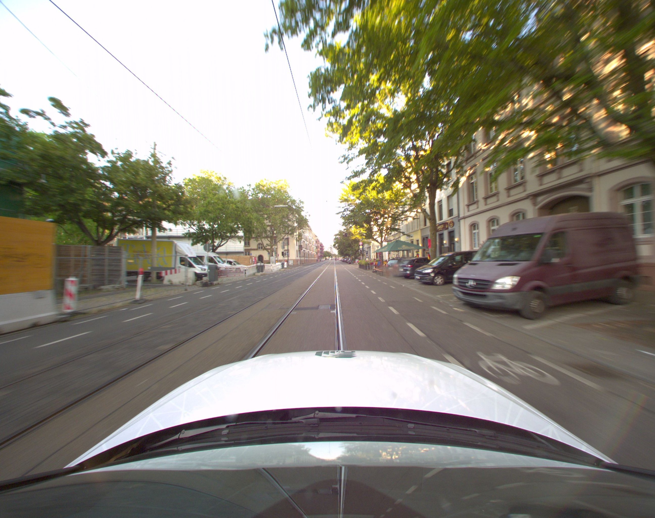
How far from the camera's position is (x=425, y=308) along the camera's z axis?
7564 mm

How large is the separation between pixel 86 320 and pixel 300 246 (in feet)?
224

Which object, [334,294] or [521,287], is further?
[334,294]

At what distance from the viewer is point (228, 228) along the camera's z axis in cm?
2531

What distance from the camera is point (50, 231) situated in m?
7.41

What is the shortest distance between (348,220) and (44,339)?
1123 inches

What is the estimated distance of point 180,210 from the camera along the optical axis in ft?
55.2

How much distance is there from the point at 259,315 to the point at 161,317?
2992 mm

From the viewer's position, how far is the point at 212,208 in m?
25.3

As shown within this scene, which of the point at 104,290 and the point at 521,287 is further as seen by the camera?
the point at 104,290

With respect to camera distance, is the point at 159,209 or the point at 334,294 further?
the point at 159,209

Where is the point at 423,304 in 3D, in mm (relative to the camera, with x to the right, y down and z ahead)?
(3044, 1554, 8167)

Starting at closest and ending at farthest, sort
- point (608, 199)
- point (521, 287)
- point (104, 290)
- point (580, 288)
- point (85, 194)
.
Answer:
point (521, 287), point (580, 288), point (608, 199), point (85, 194), point (104, 290)

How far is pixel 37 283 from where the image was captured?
281 inches

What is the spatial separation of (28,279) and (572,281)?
580 inches

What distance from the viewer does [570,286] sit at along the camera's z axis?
6166 millimetres

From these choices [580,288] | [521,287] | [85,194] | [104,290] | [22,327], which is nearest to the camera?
[521,287]

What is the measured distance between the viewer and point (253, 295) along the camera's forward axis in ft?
36.2

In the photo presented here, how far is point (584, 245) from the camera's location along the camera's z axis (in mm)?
6421

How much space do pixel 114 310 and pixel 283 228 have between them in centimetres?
5306

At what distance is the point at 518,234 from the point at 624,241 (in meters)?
3.16

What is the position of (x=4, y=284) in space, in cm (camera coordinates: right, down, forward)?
(-861, 69, 645)

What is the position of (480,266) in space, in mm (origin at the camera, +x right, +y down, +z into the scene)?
(4041, 256, 6677)
